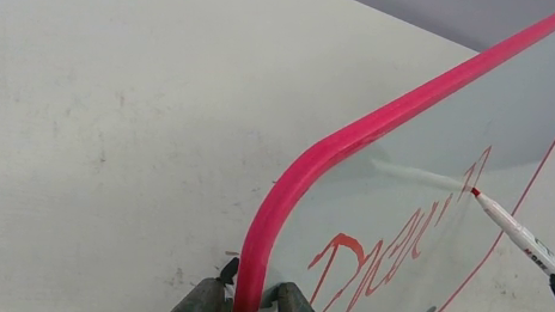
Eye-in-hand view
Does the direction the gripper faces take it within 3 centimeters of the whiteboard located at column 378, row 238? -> No.
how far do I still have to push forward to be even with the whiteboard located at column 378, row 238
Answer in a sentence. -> Along where the gripper points, the separation between its tips and the whiteboard located at column 378, row 238 is 4.1 centimeters.
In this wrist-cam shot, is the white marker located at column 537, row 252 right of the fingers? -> Yes.
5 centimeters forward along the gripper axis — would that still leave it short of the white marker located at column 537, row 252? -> Yes.
